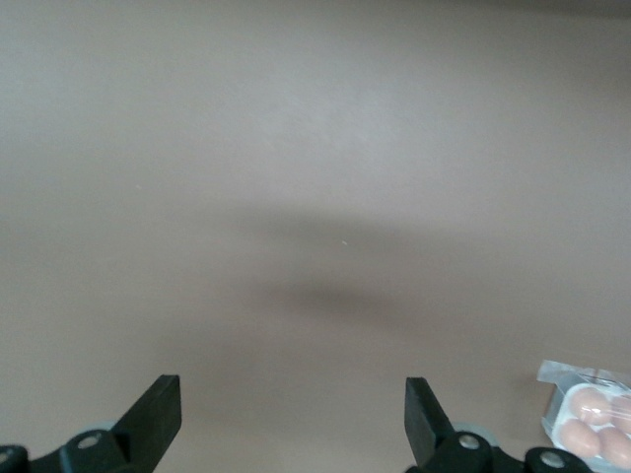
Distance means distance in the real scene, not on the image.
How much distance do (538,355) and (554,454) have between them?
485 millimetres

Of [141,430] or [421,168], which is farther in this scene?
[421,168]

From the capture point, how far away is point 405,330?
0.51m

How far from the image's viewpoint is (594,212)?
1.536 ft

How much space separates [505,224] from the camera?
47.7 centimetres

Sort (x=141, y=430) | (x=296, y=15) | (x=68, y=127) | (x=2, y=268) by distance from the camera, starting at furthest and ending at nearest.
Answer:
1. (x=2, y=268)
2. (x=68, y=127)
3. (x=296, y=15)
4. (x=141, y=430)

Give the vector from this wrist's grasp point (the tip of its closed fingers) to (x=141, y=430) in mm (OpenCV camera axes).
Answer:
(-45, -3, -47)

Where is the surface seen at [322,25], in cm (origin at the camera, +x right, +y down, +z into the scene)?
(0.5, -25.4, 44.7)

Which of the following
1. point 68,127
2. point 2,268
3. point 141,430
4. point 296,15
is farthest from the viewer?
point 2,268

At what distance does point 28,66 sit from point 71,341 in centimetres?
37.1

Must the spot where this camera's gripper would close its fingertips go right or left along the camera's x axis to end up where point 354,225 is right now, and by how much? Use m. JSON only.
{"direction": "right", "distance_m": 0.056}

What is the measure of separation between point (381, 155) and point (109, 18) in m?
0.37

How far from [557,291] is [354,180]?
299 mm

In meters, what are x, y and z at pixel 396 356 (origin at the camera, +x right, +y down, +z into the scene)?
(0.107, 0.158, 0.520)

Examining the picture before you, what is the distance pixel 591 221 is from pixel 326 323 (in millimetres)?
358

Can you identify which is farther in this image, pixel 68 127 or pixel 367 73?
pixel 68 127

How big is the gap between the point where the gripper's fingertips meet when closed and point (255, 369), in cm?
39.8

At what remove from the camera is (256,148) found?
478 mm

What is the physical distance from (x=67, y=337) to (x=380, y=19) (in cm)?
59.7

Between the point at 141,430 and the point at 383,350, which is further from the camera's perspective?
the point at 383,350

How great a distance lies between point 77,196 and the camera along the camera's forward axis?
0.51 metres

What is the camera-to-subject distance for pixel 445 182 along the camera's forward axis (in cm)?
47.2

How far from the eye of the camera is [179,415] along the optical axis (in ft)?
0.51

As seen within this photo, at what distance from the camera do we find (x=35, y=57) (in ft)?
1.55

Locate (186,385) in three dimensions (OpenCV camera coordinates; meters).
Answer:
(-0.190, 0.209, 0.548)

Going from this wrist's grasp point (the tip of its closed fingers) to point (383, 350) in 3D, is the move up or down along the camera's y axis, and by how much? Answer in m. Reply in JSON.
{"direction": "down", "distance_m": 0.087}

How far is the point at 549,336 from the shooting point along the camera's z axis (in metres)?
0.50
